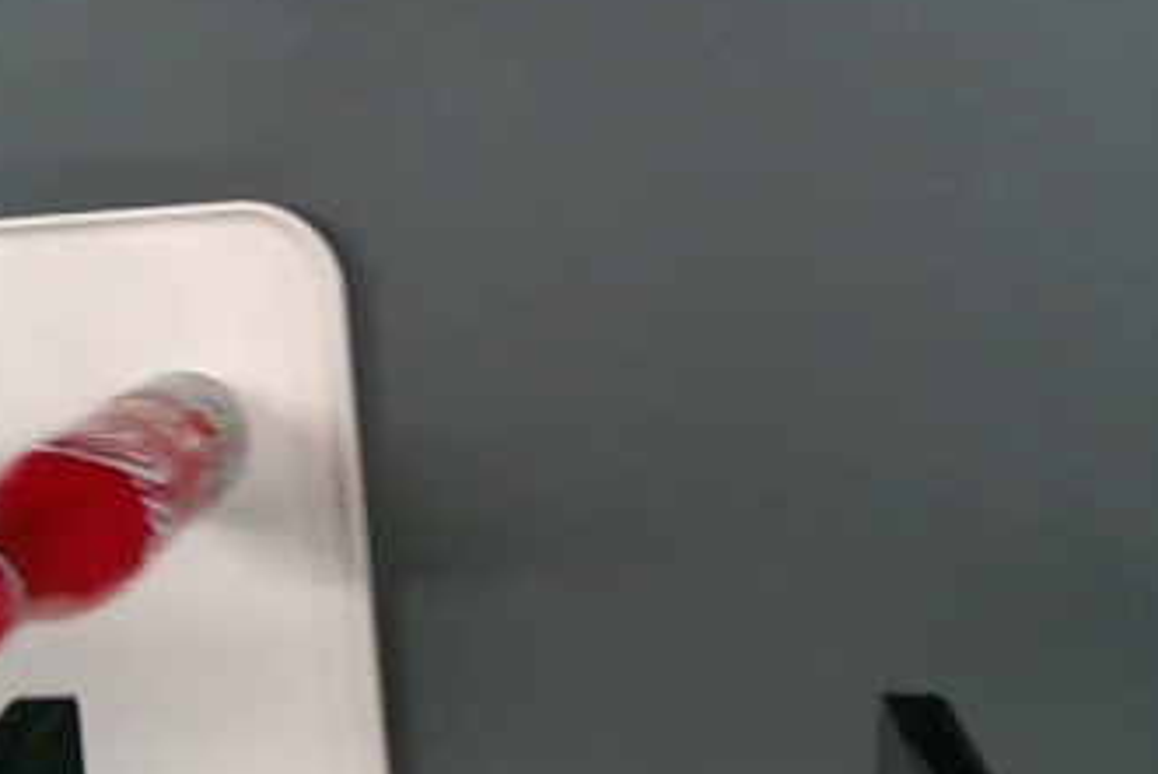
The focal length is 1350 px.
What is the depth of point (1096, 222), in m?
0.476
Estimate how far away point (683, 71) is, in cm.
47.4
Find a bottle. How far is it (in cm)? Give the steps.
Location: (103, 492)
Edges: (7, 468), (118, 589)
Apparent size = √((118 - 7)² + (589 - 468)²) = 164 px
True size ≈ 4.6 cm
Depth = focal length × true size / apparent size = 1350 × 4.6 / 164 = 37.9 cm
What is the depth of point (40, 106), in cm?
47.9
